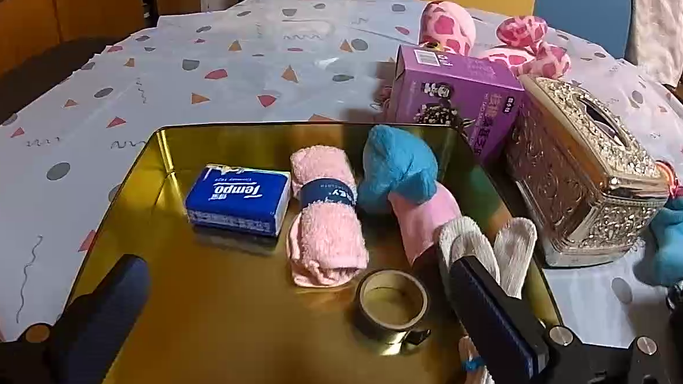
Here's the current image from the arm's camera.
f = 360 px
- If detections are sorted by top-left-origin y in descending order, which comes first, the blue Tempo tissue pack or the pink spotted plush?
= the blue Tempo tissue pack
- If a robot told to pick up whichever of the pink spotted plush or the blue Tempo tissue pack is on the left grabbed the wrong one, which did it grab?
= the pink spotted plush
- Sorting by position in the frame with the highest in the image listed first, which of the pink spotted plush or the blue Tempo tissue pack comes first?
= the pink spotted plush
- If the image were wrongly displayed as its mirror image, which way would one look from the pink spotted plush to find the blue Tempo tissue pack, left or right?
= right
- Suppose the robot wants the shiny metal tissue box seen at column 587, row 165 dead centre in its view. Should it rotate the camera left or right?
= right
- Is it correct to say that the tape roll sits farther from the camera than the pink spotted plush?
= no
